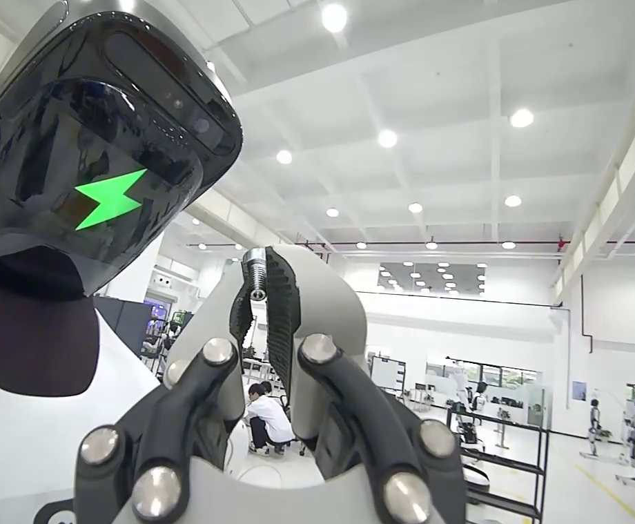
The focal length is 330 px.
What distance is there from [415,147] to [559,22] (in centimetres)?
214.0

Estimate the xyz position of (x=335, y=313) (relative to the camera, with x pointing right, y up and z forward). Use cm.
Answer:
(0.4, -1.6, 9.9)

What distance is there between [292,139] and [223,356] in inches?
216.95

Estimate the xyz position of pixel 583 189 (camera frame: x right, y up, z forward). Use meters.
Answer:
(4.019, 1.099, 5.223)

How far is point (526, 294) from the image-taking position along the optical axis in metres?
6.826

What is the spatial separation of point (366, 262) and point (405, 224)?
139.9 cm

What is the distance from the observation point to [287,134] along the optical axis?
201.53 inches

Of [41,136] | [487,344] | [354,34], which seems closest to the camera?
[41,136]

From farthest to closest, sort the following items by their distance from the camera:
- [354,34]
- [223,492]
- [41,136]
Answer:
[354,34]
[41,136]
[223,492]

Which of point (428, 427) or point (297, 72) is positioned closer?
point (428, 427)

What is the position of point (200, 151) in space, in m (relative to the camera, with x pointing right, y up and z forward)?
(-0.096, 0.088, 0.258)

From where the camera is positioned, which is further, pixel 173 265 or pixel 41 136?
pixel 173 265

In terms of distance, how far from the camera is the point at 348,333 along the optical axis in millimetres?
96

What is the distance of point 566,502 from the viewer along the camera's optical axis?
147.12 inches

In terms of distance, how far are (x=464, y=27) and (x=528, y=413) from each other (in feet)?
18.914

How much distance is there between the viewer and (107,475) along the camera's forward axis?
0.059 metres

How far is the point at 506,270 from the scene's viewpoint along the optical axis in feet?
23.473

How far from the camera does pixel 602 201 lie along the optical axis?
5.062 meters

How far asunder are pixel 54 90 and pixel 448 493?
268 millimetres

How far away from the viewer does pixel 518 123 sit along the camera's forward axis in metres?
4.356

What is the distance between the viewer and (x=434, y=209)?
253.36 inches

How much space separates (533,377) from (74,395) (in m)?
7.422

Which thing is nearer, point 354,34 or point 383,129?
point 354,34
